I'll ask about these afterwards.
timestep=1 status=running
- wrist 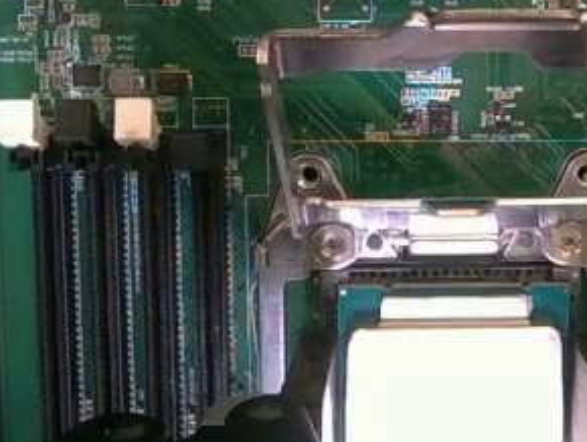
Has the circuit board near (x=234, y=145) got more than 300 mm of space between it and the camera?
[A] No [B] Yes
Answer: [A]
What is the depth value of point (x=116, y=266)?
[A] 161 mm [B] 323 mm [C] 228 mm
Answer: [A]
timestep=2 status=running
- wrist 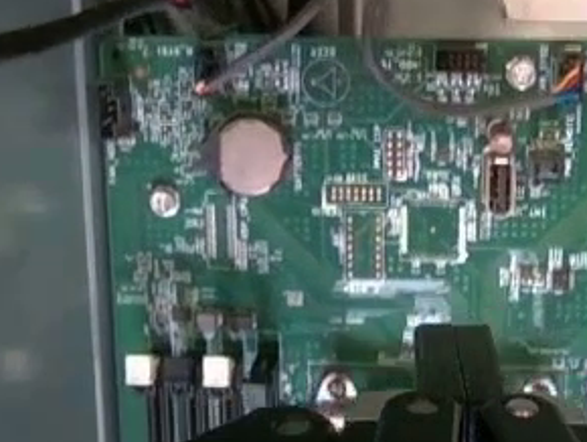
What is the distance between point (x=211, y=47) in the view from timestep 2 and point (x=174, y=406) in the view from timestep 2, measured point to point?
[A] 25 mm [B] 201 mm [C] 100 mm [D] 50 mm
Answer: [C]
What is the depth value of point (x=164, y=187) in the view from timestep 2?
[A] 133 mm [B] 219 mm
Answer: [B]
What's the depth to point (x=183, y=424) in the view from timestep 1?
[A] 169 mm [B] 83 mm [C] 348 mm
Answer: [A]
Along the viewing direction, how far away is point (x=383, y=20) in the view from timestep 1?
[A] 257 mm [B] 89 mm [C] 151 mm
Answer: [C]
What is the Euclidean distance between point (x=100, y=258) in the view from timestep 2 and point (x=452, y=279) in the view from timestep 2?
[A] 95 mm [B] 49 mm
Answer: [A]
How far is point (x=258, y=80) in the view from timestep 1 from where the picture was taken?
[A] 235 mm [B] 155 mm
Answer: [B]
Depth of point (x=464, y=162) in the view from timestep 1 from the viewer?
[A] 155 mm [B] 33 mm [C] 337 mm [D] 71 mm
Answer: [A]
